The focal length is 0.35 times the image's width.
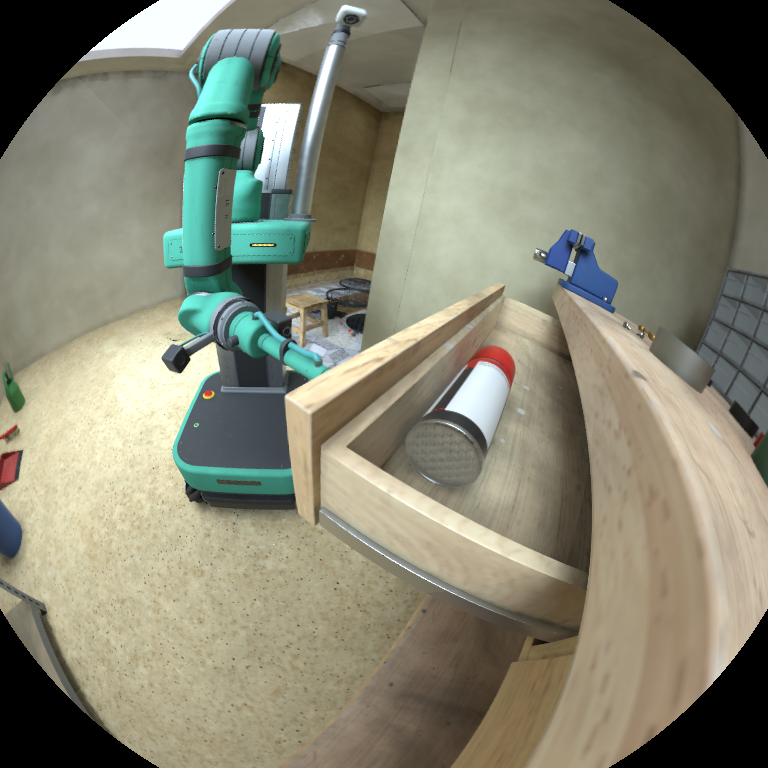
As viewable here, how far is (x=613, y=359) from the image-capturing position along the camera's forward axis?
0.394 ft

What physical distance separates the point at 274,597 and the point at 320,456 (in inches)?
31.77

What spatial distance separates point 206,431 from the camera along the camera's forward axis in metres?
0.737

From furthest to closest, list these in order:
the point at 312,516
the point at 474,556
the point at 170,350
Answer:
the point at 170,350 > the point at 312,516 > the point at 474,556

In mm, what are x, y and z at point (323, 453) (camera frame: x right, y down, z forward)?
(-31, 35, 131)

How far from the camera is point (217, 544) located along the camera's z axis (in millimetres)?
663

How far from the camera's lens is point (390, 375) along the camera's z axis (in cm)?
17.4

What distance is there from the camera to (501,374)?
26.9cm

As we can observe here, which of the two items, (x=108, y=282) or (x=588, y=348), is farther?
(x=108, y=282)

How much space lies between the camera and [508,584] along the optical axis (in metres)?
0.101

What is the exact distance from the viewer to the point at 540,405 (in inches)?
13.87

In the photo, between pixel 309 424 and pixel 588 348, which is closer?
pixel 309 424

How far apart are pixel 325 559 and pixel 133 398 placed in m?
1.359

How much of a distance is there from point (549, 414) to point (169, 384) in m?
1.726

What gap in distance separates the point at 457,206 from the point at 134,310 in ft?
9.924

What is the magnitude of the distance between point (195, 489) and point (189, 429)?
216 millimetres

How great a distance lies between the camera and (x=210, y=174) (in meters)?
0.189

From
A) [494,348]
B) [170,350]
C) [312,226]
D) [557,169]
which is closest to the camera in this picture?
[170,350]

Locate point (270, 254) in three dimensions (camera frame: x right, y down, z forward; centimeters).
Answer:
(-21.4, -24.5, 43.5)

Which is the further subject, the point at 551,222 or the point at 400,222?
the point at 400,222

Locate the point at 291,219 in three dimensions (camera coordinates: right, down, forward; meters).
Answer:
(-0.235, -0.417, 0.564)

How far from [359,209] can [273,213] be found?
3.201m

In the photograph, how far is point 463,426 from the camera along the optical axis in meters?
0.185
